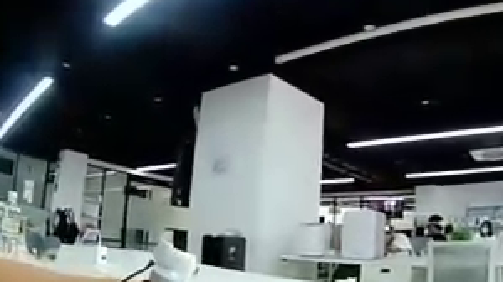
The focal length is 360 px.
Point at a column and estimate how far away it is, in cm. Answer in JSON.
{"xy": [259, 161], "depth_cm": 345.3}
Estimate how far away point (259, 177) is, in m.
3.403
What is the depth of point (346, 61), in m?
3.636
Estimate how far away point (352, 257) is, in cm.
275.8
